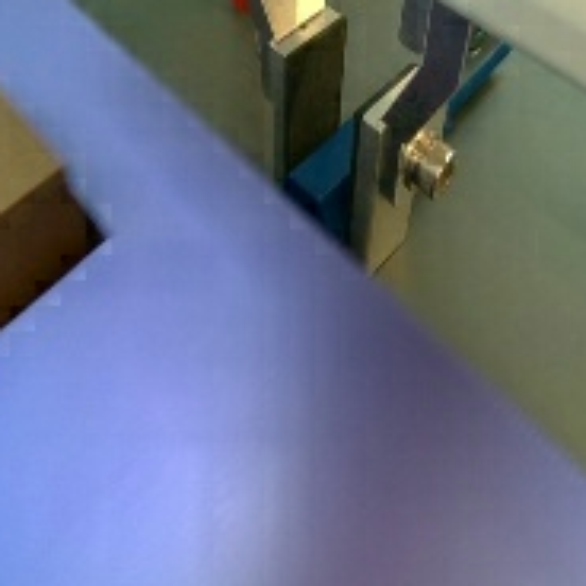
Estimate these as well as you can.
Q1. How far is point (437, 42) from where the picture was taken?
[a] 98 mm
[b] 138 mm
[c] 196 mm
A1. [a] 98 mm

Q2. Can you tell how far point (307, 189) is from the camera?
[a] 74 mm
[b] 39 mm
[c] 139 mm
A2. [c] 139 mm

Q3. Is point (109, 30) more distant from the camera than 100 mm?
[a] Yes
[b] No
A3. [a] Yes

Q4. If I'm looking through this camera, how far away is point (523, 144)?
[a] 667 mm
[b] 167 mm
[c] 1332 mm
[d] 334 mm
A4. [b] 167 mm

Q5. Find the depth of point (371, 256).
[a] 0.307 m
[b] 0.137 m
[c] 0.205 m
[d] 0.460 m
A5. [b] 0.137 m

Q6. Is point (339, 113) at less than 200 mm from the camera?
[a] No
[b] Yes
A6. [b] Yes

